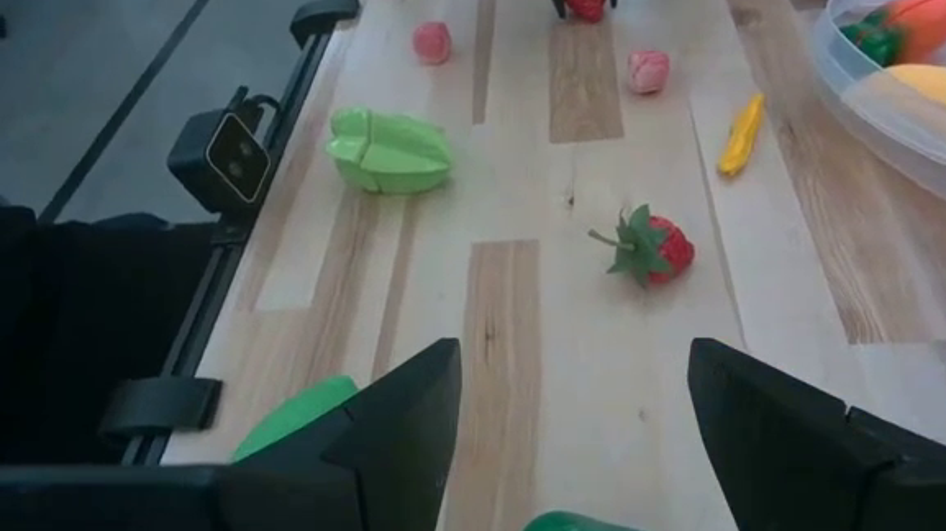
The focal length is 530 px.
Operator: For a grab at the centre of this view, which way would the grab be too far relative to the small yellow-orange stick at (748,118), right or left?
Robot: left
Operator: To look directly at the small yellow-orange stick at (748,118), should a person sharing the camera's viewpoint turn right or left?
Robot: right
